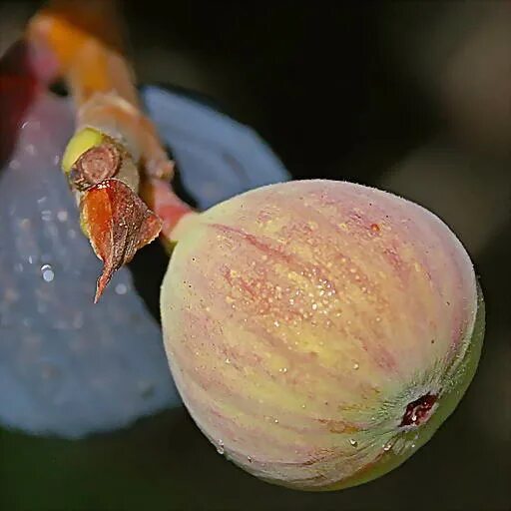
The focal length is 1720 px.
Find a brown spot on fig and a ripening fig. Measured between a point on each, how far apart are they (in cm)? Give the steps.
Brown spot on fig: at (418, 410), depth ≈ 23.2 cm
Ripening fig: at (319, 329), depth ≈ 22.2 cm
Difference in the image plane ≈ 1.8 cm
Depth difference = 23.2 − 22.2 = 1.0 cm
Straight-line distance = √(difference in the image plane² + depth difference²) = √(1.8² + 1.0²) = 2.1 cm
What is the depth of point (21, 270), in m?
0.274
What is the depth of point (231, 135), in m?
0.305
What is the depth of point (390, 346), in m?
0.224
